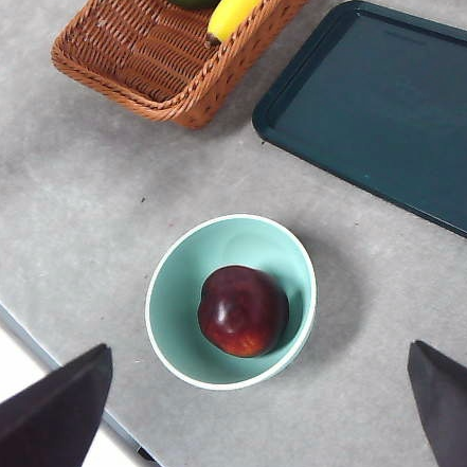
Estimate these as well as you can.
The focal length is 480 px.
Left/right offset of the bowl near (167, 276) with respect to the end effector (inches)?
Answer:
For the bowl near (167, 276): 2.8 in left.
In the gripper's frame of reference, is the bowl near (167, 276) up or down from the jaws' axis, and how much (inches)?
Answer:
It's 3.2 in down.
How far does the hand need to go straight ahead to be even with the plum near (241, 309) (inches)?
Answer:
Close to 6.6 in.
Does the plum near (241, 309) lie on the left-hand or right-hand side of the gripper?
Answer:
Easy: left.
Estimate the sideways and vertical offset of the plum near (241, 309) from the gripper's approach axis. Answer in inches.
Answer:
Go 0.5 in left and 3.1 in down.
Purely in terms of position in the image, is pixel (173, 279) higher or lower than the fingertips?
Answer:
In the image, pixel (173, 279) appears higher than the fingertips.
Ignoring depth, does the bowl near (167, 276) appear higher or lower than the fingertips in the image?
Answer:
The bowl near (167, 276) is higher in the image.
